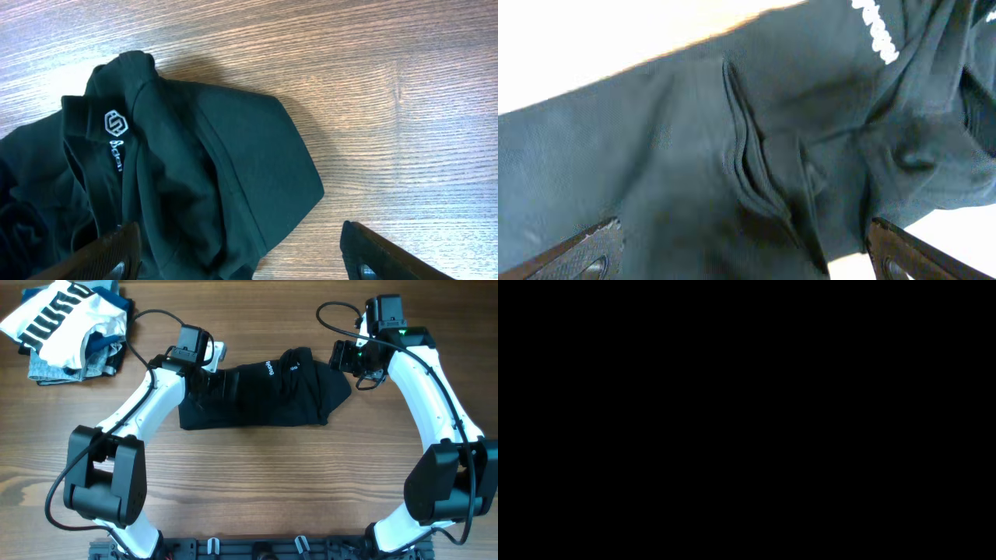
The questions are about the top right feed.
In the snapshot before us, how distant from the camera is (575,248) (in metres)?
0.069

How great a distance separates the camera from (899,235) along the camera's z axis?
0.076 metres

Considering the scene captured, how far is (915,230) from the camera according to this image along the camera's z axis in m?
0.215

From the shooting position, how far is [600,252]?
0.081m

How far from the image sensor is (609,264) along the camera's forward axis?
86mm

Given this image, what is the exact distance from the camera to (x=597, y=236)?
8.0cm
